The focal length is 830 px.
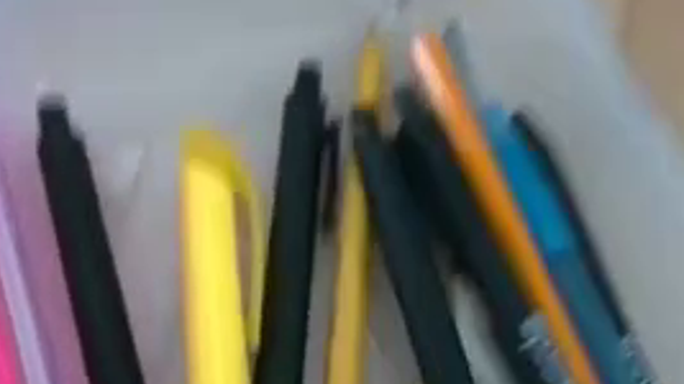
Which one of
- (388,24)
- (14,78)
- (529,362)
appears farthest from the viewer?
(388,24)

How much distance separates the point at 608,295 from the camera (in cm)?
18.1

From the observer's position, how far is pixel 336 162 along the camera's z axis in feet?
0.646

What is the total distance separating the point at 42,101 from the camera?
19.3cm

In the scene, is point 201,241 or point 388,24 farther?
point 388,24

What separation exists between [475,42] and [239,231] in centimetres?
8.1

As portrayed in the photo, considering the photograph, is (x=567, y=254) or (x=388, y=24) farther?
(x=388, y=24)

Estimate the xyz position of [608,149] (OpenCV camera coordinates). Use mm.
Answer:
(61, -10, 187)

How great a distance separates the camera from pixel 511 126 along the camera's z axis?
0.651ft

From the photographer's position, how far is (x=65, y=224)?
178 mm

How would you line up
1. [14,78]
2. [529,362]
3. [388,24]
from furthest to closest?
1. [388,24]
2. [14,78]
3. [529,362]

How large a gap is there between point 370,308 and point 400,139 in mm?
39

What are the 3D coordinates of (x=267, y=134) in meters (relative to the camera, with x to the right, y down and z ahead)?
(-0.017, -0.013, 0.204)

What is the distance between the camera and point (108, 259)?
17.8 cm

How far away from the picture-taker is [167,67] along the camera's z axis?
0.674ft

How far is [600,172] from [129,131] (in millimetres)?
109

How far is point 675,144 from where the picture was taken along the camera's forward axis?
0.715ft

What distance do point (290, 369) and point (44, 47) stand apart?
87 millimetres

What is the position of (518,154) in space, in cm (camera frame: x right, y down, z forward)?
(4.2, -0.9, 19.3)

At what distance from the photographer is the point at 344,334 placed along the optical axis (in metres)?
0.173

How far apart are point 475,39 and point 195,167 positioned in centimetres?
8.0

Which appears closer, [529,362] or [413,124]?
[529,362]

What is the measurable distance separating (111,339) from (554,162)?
0.350ft
